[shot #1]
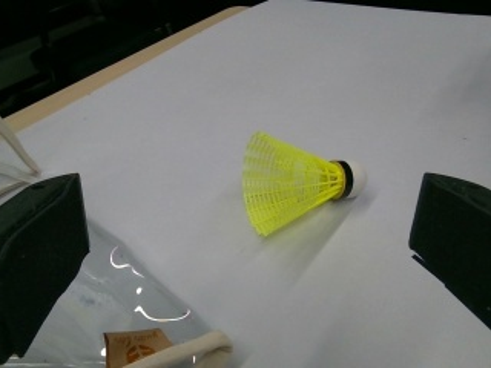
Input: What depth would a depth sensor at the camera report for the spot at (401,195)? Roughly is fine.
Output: ~0.24 m
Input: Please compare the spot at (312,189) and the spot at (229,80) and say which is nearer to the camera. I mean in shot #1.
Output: the spot at (312,189)
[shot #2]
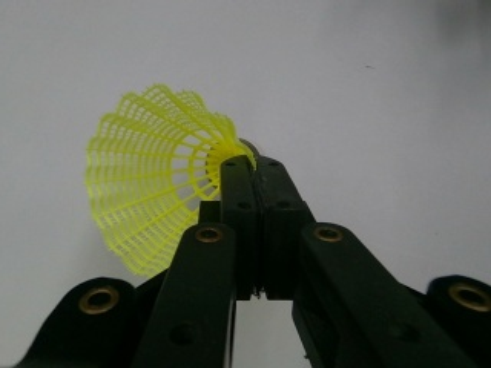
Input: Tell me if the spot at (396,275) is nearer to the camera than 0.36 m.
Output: yes
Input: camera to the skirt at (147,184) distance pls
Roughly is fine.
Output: ~0.15 m
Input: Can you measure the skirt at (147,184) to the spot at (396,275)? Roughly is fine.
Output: ~0.12 m
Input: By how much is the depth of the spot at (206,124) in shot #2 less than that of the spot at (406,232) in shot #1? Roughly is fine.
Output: 0.06 m
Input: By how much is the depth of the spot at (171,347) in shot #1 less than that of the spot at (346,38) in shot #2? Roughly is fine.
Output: 0.08 m
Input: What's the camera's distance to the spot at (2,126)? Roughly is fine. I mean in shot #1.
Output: ~0.25 m
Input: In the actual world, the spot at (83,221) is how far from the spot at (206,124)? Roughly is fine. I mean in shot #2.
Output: ~0.08 m
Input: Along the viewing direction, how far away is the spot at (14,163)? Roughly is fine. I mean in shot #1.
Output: ~0.30 m
